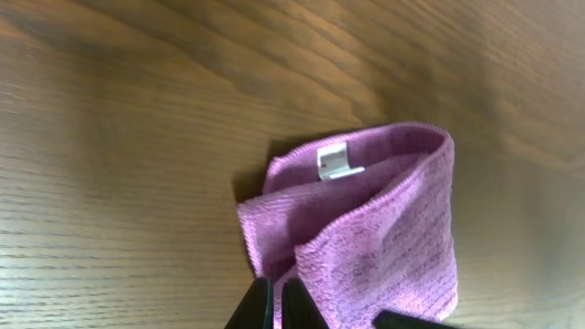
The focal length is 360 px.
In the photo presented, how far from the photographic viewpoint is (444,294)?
0.250 m

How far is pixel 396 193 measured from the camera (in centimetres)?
19.3

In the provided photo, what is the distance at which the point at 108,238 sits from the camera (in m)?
0.159

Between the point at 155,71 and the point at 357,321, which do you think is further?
the point at 357,321

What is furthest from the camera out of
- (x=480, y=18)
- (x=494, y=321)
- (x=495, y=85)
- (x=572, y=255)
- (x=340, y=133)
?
(x=572, y=255)

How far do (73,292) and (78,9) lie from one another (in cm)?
12.1

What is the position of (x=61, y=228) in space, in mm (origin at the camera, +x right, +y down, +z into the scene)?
(-98, 27, 147)

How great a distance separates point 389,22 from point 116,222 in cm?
20.4

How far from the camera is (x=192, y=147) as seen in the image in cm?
17.5

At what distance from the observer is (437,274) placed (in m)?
0.241

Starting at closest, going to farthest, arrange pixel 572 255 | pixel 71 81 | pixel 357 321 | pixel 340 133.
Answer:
pixel 71 81 < pixel 357 321 < pixel 340 133 < pixel 572 255

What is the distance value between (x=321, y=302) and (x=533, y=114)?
329 millimetres

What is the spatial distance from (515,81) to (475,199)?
118 mm

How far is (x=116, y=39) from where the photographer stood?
0.492 feet

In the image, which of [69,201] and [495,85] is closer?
[69,201]

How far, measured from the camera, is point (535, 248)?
0.423 m

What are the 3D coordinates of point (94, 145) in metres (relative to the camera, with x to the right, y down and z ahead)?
(-0.085, -0.008, 0.150)

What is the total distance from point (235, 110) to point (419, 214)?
0.123 m

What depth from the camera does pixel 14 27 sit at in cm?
12.9

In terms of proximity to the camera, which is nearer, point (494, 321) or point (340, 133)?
point (340, 133)

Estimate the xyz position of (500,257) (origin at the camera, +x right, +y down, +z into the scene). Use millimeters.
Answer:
(213, 96, 377)

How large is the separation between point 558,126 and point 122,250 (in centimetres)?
45.8

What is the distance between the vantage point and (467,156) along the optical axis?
0.316 metres
